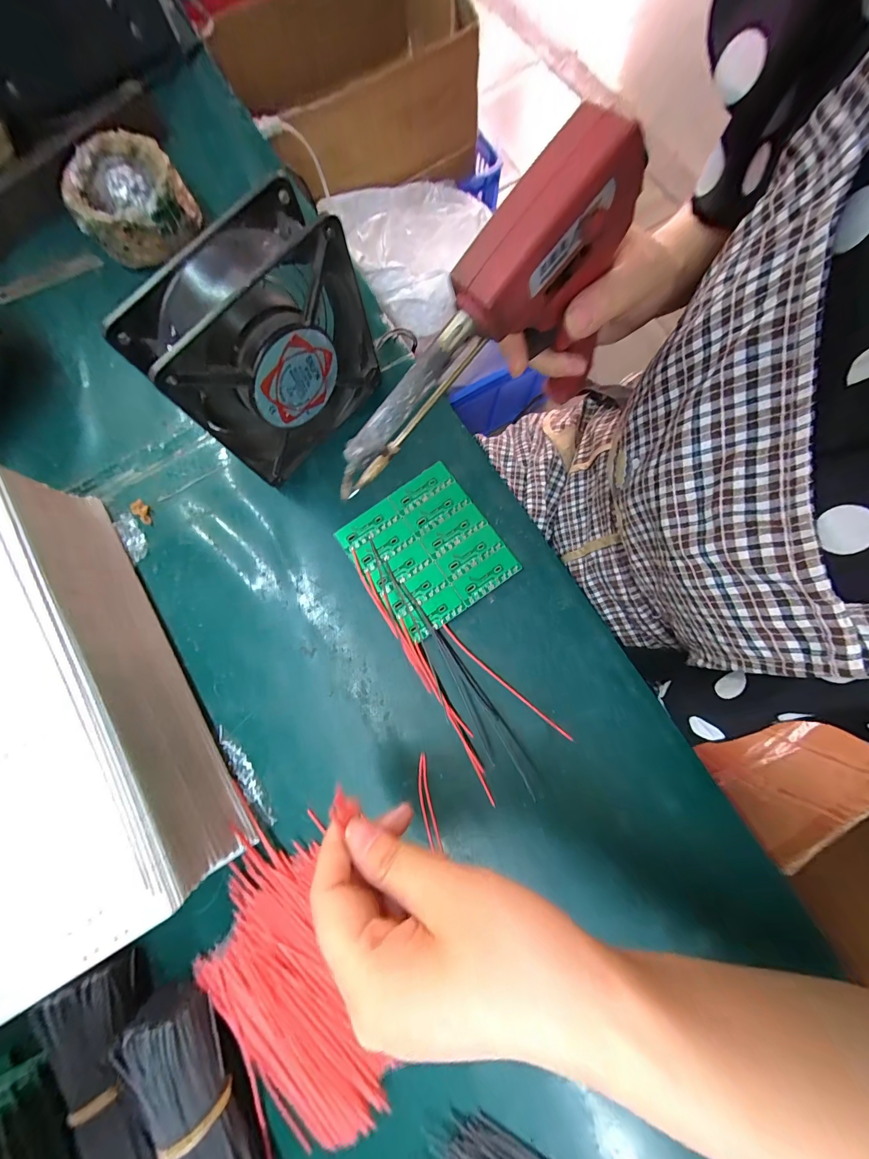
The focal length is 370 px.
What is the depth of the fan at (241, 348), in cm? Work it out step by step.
Edges: (162, 394), (340, 221)
Actual size ≈ 15.3 cm
Size in the image = √((340 − 162)² + (394 − 221)²) = 248 px
Depth = focal length × actual size ÷ size in the image = 370 × 15.3 ÷ 248 = 22.8 cm
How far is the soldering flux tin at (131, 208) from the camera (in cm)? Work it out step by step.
Edges: (88, 137), (168, 261)
Actual size ≈ 11.9 cm
Size in the image = √((168 − 88)² + (261 − 137)²) = 148 px
Depth = focal length × actual size ÷ size in the image = 370 × 11.9 ÷ 148 = 29.8 cm
